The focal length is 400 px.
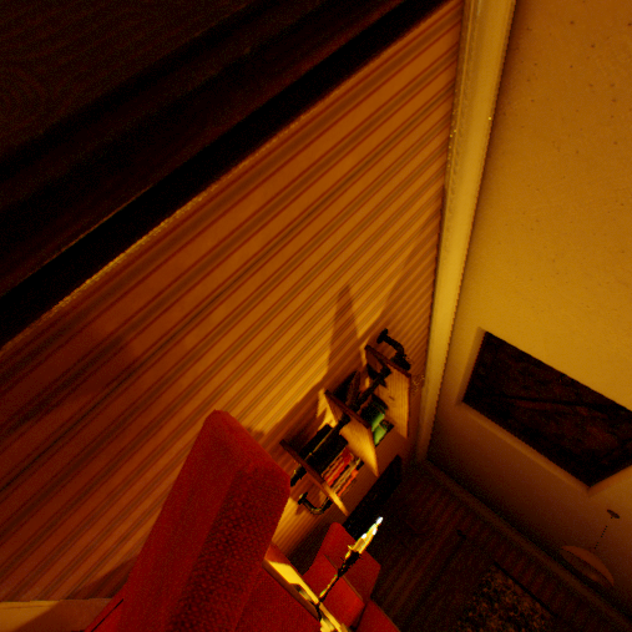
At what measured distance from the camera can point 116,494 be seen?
1611 millimetres

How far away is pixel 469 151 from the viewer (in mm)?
2273

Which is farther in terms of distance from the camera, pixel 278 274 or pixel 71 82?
pixel 278 274

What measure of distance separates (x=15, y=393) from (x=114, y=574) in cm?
133

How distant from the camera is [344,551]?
438 centimetres

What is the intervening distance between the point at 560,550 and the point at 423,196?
14.0 feet

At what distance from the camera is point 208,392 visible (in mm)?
1720

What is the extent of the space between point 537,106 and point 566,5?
0.43m

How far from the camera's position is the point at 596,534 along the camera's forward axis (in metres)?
5.10

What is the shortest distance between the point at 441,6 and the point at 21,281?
1.00 metres

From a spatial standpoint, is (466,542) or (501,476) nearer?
(501,476)

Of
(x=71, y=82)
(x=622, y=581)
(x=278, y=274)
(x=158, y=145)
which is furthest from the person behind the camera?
(x=622, y=581)

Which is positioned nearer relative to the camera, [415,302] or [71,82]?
[71,82]

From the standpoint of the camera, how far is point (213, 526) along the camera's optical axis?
2.67 feet

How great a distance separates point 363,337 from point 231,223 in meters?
1.59

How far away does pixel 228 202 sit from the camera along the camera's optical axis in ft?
4.14

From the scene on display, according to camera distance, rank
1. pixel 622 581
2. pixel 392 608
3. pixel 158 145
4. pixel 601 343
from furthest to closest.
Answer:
pixel 392 608, pixel 622 581, pixel 601 343, pixel 158 145

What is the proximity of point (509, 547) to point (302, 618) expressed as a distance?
711cm

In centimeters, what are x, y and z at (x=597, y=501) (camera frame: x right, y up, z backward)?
(300, -197, -448)

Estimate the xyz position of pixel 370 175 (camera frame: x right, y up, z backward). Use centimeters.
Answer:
(24, 64, -178)

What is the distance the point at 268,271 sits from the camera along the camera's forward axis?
160cm

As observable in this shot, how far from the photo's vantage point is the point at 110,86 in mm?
461

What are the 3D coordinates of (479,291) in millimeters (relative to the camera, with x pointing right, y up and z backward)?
(1319, 214, -3289)
